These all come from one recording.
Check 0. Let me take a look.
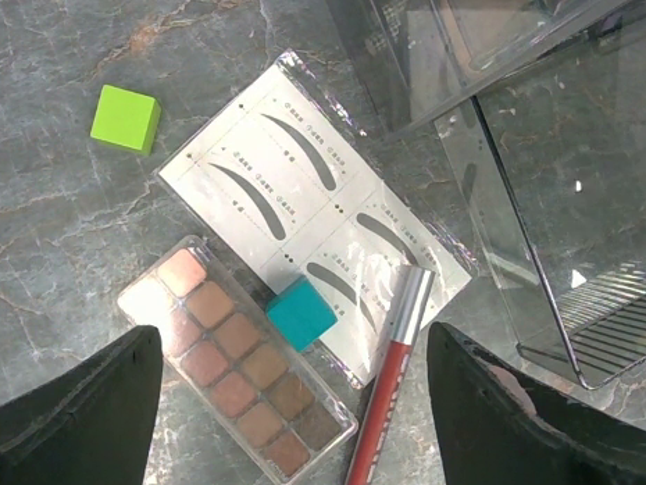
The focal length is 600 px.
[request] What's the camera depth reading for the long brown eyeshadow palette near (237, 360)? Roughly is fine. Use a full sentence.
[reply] The long brown eyeshadow palette near (237, 360) is at a depth of 12 inches.
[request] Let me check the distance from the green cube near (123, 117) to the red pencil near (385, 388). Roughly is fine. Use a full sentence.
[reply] From the green cube near (123, 117) to the red pencil near (385, 388) it is 7 inches.
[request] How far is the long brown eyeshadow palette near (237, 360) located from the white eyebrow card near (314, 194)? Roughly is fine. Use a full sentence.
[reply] As the crow flies, the long brown eyeshadow palette near (237, 360) to the white eyebrow card near (314, 194) is 4 inches.
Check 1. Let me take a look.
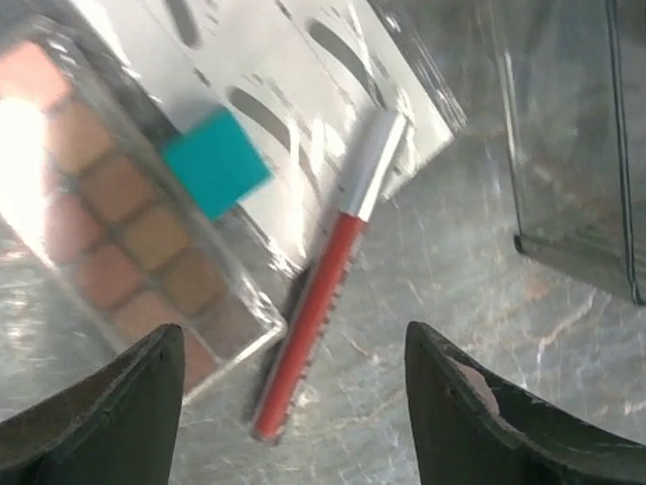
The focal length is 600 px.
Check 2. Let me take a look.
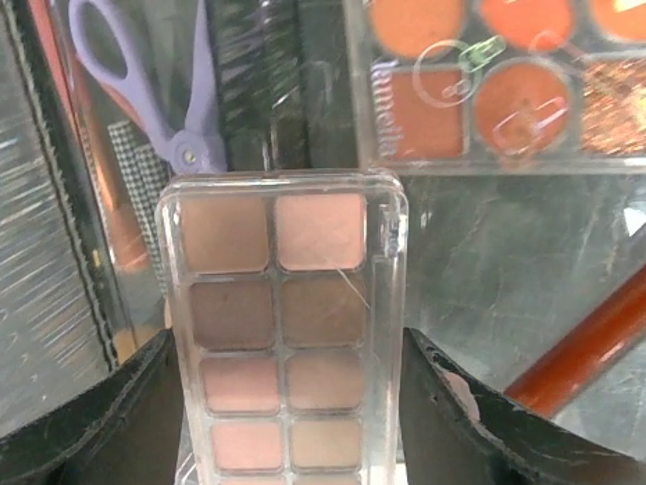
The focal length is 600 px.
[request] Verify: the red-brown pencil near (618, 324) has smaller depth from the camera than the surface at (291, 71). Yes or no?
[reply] yes
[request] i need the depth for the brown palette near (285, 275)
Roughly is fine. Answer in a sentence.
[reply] The camera's distance to the brown palette near (285, 275) comes out to 5 inches.
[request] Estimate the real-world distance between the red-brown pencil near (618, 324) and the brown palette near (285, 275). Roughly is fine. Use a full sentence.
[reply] Between the red-brown pencil near (618, 324) and the brown palette near (285, 275), the distance is 3 inches.
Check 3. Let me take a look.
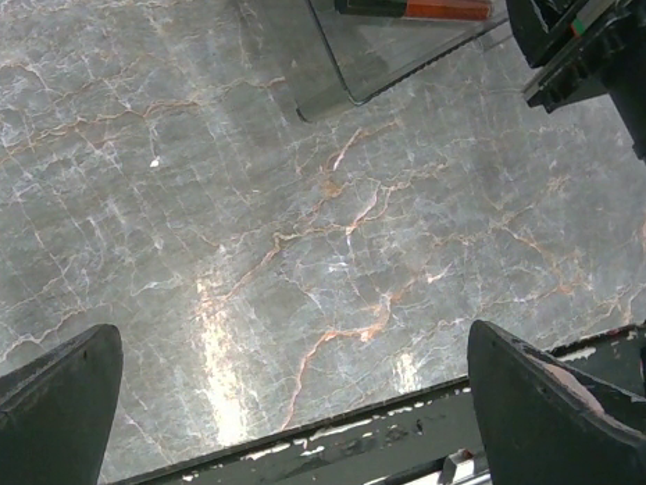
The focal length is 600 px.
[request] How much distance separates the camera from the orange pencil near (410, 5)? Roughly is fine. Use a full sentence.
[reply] The camera sees the orange pencil near (410, 5) at a depth of 13 inches.
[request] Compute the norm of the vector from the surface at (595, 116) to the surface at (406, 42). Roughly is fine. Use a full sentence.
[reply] The surface at (595, 116) and the surface at (406, 42) sit about 9 inches from each other.
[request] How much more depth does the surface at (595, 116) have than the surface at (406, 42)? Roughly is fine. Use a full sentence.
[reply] Taking the surface at (406, 42) as the reference, the surface at (595, 116) is farther away by 6 inches.
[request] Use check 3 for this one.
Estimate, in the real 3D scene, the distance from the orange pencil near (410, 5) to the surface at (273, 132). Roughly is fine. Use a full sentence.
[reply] The distance separating the orange pencil near (410, 5) and the surface at (273, 132) is roughly 4 inches.
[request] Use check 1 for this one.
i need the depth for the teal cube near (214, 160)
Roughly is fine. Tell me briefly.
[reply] The teal cube near (214, 160) sits 7 inches from the camera.
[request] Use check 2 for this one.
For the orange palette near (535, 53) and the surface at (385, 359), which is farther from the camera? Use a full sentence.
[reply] Out of the orange palette near (535, 53) and the surface at (385, 359), the one further from the camera is the surface at (385, 359).
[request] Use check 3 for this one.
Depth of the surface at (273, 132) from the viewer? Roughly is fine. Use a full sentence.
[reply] The z-distance from the camera to the surface at (273, 132) is 14 inches.
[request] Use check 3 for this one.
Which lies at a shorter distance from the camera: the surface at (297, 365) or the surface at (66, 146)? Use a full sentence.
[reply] The surface at (297, 365) and the surface at (66, 146) differ in depth, and the closer of them is the surface at (66, 146).
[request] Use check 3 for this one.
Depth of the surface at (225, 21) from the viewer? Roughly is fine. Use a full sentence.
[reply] From where the picture was taken, the surface at (225, 21) is about 14 inches away.
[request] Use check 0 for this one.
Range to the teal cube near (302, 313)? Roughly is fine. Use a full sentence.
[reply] The teal cube near (302, 313) lies at roughly 11 inches from the camera.
